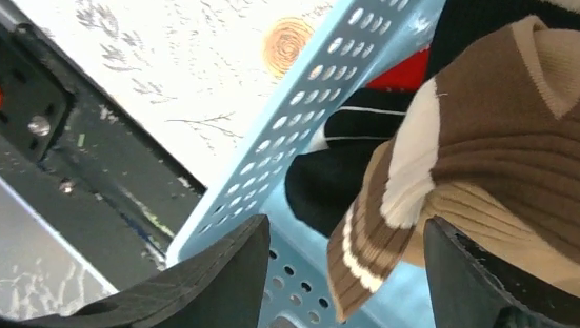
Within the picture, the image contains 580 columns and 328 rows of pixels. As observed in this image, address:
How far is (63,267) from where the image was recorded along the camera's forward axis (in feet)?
1.323

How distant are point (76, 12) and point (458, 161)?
30.0 centimetres

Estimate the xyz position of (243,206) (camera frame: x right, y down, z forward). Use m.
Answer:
(-0.027, 0.025, 0.275)

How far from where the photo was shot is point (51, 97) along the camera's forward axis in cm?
35.6

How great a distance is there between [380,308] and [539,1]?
20.2 cm

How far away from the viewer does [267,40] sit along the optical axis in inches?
11.22

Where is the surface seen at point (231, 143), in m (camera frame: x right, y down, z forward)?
(-0.038, -0.014, 0.313)

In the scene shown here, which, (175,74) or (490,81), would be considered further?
(175,74)

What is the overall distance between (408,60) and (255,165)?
9.4 centimetres

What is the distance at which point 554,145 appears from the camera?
5.29 inches

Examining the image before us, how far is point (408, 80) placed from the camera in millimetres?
228

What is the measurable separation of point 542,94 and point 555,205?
36 millimetres

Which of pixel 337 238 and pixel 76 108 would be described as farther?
pixel 76 108

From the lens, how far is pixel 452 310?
104 millimetres

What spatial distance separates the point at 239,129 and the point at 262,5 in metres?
0.080

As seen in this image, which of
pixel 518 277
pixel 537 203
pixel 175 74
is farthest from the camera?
pixel 175 74

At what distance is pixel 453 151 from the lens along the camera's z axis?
0.502 feet

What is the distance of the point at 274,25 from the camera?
28.1cm

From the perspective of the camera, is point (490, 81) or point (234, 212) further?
point (234, 212)

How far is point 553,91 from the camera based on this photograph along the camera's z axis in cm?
13.7

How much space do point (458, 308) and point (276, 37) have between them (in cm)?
21.9

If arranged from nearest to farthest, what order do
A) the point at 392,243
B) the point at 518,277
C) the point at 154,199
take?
the point at 518,277, the point at 392,243, the point at 154,199

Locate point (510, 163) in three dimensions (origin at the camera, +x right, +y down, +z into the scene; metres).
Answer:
(0.072, 0.000, 0.140)
